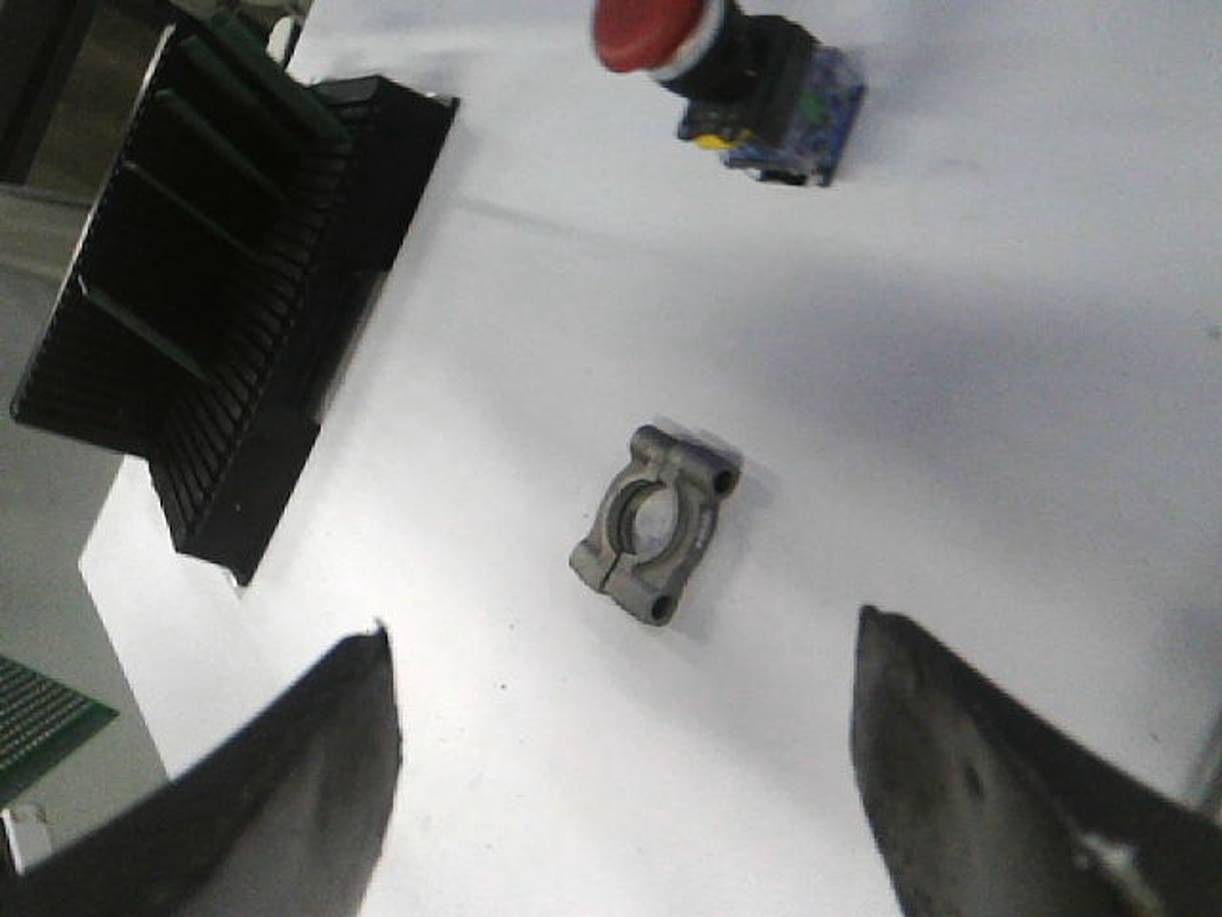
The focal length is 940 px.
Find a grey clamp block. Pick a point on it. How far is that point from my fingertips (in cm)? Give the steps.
Where the fingertips would meet: at (629, 694), depth ≈ 11.7 cm
Grey clamp block: at (646, 581), depth ≈ 27.1 cm
Forward = object depth - fingertip depth = 27.1 - 11.7 = 15.4 cm
Right of the fingertips ≈ 0.9 cm
Down from the fingertips ≈ 1.0 cm
Distance = √(forward² + right² + down²) = √(15.4² + 0.9² + 1.0²) = 15.5 cm
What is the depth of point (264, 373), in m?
0.452
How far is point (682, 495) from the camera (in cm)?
26.9
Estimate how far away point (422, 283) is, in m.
0.433
